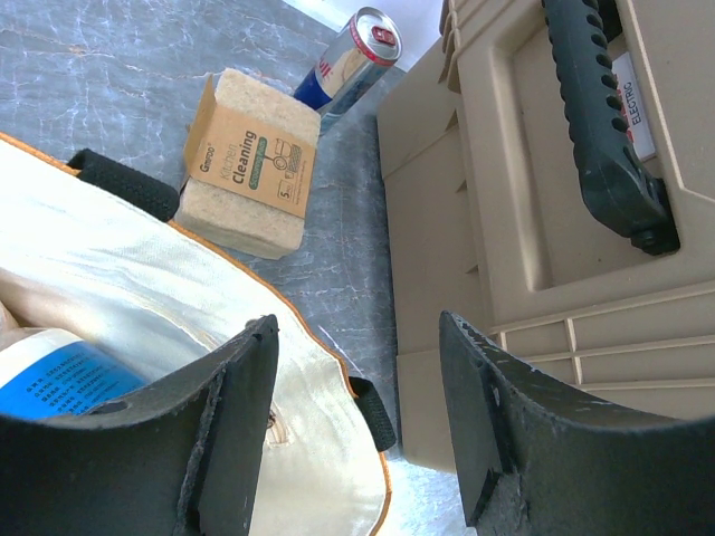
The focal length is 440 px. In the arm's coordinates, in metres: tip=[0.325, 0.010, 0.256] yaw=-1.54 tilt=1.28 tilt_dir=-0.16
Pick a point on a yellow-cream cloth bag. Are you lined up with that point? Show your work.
Yellow-cream cloth bag: at (95, 268)
Going straight down, the gripper lands at: (191, 386)
Error right in the picture ≈ -0.080 m
Error up in the picture ≈ 0.026 m
Picture right, in the arm's axes = (cos(yaw), sin(yaw)) = (cos(-1.54), sin(-1.54)) = (0.031, -1.000)
Picture up, in the arm's axes = (-sin(yaw), cos(yaw)) = (1.000, 0.031)
Move = error right × picture right + error up × picture up = -0.080 × (0.031, -1.000) + 0.026 × (1.000, 0.031) = (0.024, 0.081) m
Goal = tip + move = (0.325, 0.010) + (0.024, 0.081) = (0.349, 0.091) m
Length of the move = √(0.024² + 0.081²) = 0.084 m
Lined up (within 0.02 m)? 0.084 ≥ 0.02, so no
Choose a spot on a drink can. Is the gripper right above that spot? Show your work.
Drink can: at (365, 47)
Going straight down, the gripper lands at: (191, 386)
Error right in the picture ≈ 0.074 m
Error up in the picture ≈ 0.270 m
Picture right, in the arm's axes = (cos(yaw), sin(yaw)) = (cos(-1.54), sin(-1.54)) = (0.031, -1.000)
Picture up, in the arm's axes = (-sin(yaw), cos(yaw)) = (1.000, 0.031)
Move = error right × picture right + error up × picture up = 0.074 × (0.031, -1.000) + 0.270 × (1.000, 0.031) = (0.272, -0.066) m
Goal = tip + move = (0.325, 0.010) + (0.272, -0.066) = (0.597, -0.056) m
Length of the move = √(0.272² + (-0.066)²) = 0.280 m
Lined up (within 0.02 m)? 0.280 ≥ 0.02, so no
